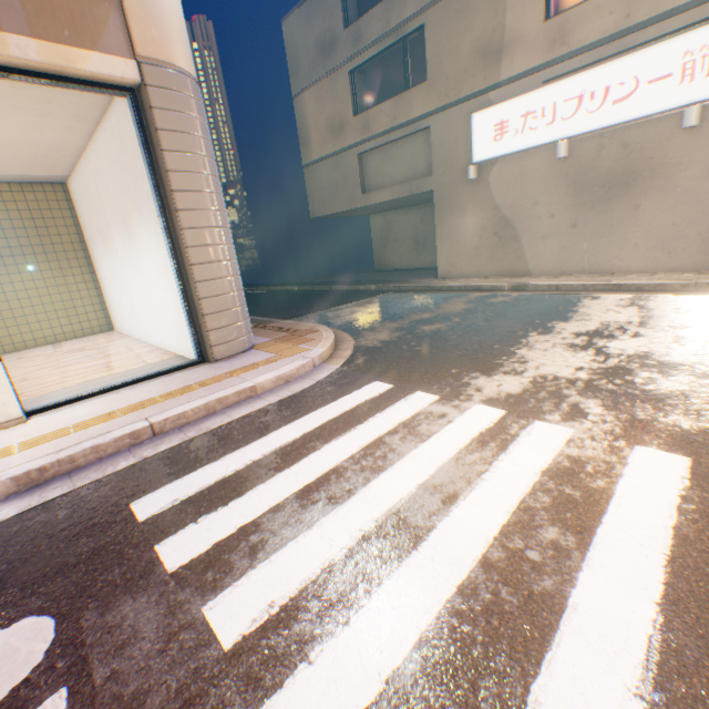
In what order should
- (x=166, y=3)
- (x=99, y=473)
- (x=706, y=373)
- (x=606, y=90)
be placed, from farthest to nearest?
(x=606, y=90), (x=166, y=3), (x=706, y=373), (x=99, y=473)

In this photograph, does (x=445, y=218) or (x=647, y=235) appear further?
(x=445, y=218)

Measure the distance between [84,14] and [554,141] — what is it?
10.7 meters

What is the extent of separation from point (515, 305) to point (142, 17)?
864cm

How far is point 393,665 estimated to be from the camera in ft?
5.45

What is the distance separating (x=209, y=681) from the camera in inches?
66.5

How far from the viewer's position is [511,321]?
7.30 metres

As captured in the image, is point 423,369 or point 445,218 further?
point 445,218

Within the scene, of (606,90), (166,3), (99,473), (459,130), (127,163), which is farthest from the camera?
(459,130)

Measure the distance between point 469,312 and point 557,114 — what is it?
638cm

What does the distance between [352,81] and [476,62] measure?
18.7ft

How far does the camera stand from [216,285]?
6094 millimetres

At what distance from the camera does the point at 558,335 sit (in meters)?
6.08

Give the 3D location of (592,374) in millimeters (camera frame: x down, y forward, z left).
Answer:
(255, 4402, -2951)

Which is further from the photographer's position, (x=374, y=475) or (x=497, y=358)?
(x=497, y=358)

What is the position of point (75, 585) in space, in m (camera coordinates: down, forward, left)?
(1.51, 2.32, 1.82)

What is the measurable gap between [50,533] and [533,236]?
1282 cm

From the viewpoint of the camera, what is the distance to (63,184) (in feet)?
33.4

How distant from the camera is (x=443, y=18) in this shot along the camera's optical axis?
1132 cm

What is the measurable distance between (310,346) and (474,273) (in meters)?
8.79

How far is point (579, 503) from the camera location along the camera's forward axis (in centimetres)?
246

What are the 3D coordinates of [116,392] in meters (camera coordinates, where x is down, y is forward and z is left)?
(0.58, 5.39, 3.61)

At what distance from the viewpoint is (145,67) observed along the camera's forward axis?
197 inches
